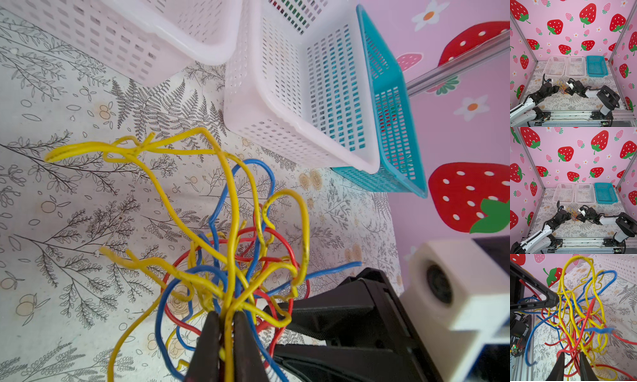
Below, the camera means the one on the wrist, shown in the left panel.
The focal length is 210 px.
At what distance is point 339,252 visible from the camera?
1.421ft

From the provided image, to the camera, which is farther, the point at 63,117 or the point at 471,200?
the point at 471,200

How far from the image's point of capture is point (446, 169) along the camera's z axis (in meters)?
0.665

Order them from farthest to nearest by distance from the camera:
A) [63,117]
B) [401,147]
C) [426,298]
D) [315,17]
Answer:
[401,147] > [315,17] > [63,117] > [426,298]

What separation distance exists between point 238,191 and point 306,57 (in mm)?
351

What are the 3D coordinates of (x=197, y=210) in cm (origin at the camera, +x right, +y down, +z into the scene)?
(-6.8, 2.2, 23.9)

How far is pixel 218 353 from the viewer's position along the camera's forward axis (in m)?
0.070

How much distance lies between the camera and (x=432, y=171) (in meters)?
0.686

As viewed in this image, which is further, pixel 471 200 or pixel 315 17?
pixel 471 200

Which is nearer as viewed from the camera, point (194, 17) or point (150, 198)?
point (150, 198)

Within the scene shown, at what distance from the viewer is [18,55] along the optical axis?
0.155m

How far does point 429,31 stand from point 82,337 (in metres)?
0.864

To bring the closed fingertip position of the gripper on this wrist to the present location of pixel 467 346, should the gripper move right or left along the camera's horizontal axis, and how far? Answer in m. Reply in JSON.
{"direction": "right", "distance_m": 0.117}

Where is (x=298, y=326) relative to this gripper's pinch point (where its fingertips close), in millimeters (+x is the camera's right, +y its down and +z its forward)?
(47, 49, 85)

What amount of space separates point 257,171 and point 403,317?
0.721ft

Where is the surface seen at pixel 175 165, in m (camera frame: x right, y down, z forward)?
(-0.091, -0.027, 0.232)

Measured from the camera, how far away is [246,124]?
26.3cm

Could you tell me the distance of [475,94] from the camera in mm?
660

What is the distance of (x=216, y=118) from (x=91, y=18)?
0.160 metres

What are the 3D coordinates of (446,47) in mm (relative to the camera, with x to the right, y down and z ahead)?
(492, -351, 655)

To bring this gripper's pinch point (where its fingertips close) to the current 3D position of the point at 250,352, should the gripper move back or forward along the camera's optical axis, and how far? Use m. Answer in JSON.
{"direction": "back", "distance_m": 0.024}

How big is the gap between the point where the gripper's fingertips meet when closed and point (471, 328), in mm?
113

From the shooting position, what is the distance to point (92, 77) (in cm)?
19.2

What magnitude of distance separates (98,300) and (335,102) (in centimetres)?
44.2

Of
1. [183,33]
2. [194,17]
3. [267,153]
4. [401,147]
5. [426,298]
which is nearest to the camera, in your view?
[426,298]

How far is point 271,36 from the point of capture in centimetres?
42.4

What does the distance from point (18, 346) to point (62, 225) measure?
80 mm
